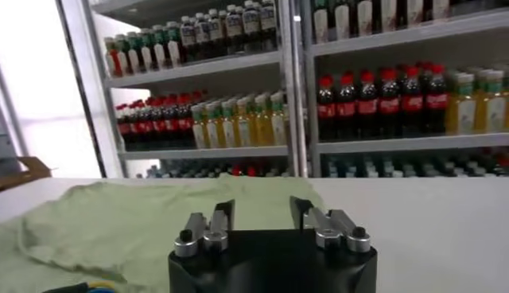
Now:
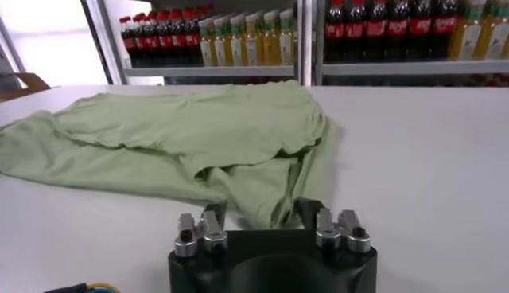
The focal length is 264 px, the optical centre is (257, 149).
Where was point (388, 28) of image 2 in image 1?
[380, 106]
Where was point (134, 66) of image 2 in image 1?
[128, 150]
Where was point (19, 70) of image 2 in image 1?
[23, 154]
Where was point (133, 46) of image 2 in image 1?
[127, 131]
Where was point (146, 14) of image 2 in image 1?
[143, 100]
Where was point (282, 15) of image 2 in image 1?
[273, 97]
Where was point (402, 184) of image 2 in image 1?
out of view
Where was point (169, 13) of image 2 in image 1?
[164, 99]
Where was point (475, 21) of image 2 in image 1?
[468, 97]
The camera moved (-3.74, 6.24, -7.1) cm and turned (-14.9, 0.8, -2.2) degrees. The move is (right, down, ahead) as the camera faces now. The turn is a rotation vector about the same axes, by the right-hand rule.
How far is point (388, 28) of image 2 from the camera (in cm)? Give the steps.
In image 1: (380, 106)
Lens distortion: small
With the camera's turn undone = (380, 106) rotated by (14.9, -0.8, 2.2) degrees = (388, 36)
Parallax in y = 36 − 28 = 8 px, too small to triangulate
Depth by eye ≈ 93.3 cm
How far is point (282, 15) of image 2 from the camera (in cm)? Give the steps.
In image 1: (273, 97)
Lens distortion: small
With the camera's turn undone = (273, 97) rotated by (14.9, -0.8, 2.2) degrees = (274, 21)
Parallax in x = 274 − 282 = -8 px, too small to triangulate
Depth by eye ≈ 103.2 cm
